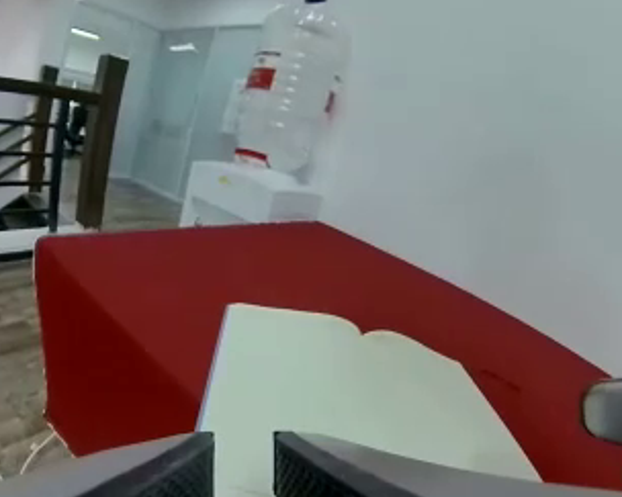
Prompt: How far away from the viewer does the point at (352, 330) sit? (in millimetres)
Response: 328

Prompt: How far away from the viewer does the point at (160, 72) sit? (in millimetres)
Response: 4027

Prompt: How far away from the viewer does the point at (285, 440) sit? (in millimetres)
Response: 93

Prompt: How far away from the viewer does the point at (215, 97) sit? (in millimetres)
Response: 3603

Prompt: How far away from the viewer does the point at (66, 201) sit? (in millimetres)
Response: 2586

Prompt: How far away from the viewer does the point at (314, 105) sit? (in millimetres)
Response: 807

